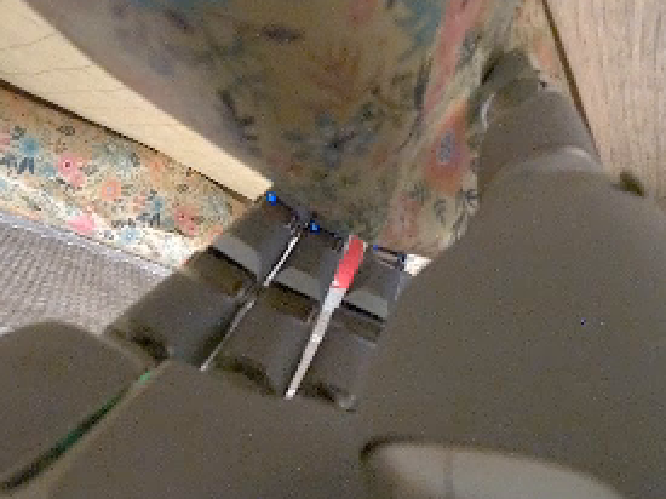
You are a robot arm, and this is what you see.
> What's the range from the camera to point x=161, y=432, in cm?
6.4
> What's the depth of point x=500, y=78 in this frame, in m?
0.105
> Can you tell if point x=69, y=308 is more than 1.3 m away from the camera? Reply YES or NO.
NO.
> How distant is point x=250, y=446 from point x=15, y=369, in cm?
2.9
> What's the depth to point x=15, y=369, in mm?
68
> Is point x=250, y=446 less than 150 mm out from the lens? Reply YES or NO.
YES.
